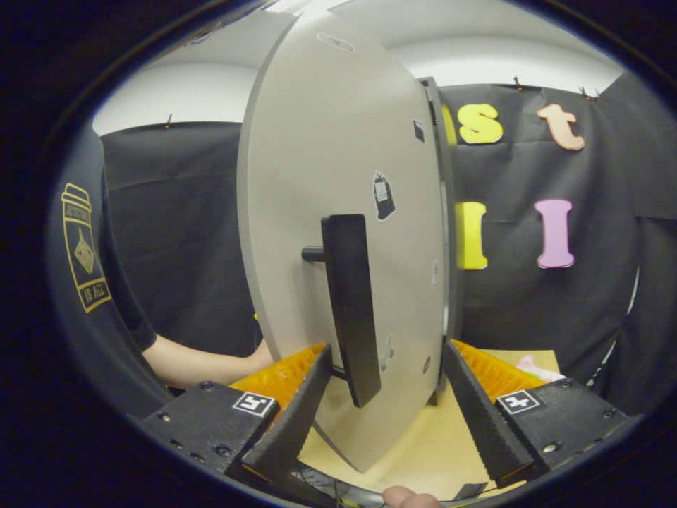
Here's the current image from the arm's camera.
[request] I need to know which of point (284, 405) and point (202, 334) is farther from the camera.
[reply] Point (202, 334)
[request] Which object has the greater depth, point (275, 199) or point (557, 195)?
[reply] Point (557, 195)
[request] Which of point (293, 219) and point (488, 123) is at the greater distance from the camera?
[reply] Point (488, 123)
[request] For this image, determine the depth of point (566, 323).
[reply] ~432 millimeters
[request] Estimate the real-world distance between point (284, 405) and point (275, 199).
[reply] ~116 millimeters
